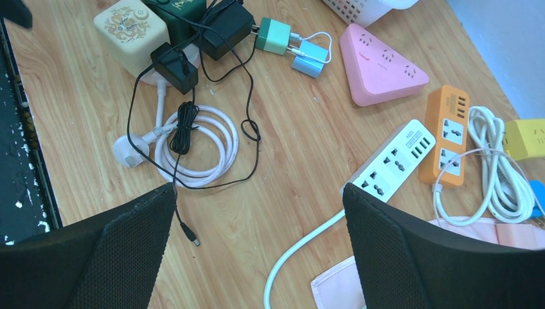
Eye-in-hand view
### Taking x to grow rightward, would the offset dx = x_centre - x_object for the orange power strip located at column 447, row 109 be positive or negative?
negative

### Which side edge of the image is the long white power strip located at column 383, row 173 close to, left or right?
right

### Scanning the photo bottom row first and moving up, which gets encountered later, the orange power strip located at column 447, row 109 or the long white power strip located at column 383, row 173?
the orange power strip

